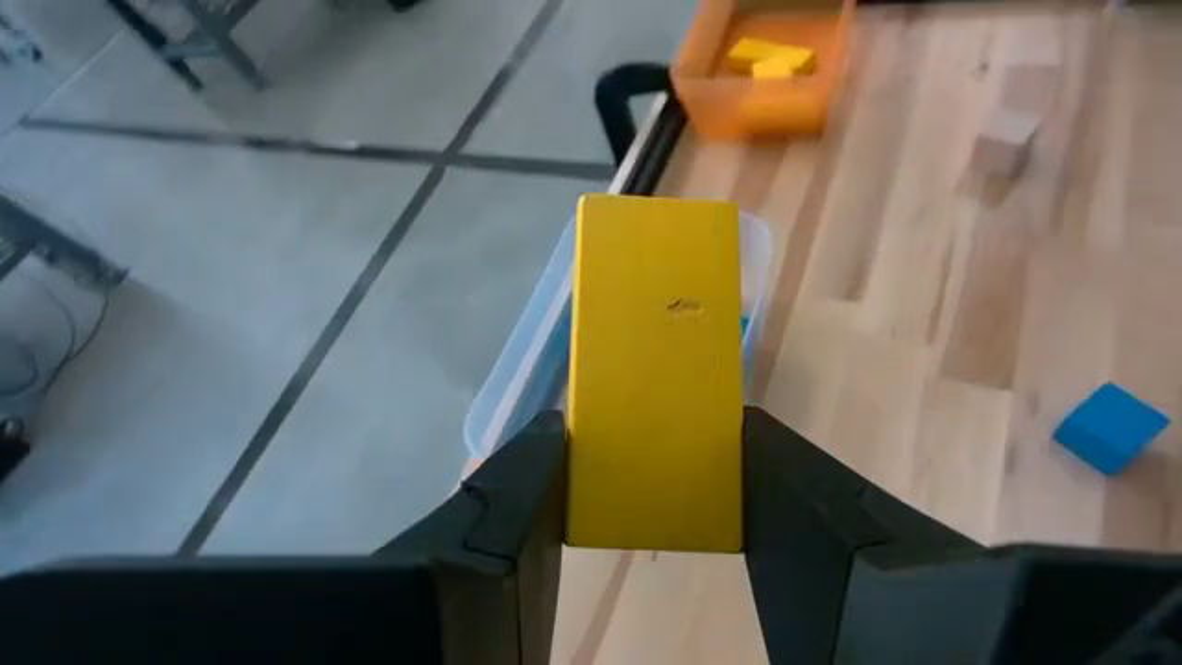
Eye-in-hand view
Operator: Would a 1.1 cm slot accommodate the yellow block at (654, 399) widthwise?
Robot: nope
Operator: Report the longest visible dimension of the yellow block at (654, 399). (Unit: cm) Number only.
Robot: 5.6
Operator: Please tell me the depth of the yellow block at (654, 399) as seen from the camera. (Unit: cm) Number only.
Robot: 9.4
